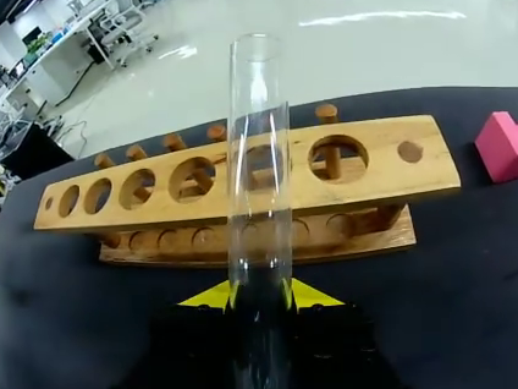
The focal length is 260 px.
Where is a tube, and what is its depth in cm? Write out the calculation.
Location: (262, 306)
Opposite edges: (229, 256), (291, 256)
Apparent size = 291 − 229 = 62 px
Actual size ≈ 2.1 cm
Depth = focal length × actual size / apparent size = 260 × 2.1 / 62 = 8.8 cm
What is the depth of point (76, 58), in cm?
253.5
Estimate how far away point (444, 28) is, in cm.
155.4
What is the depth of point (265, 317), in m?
0.082
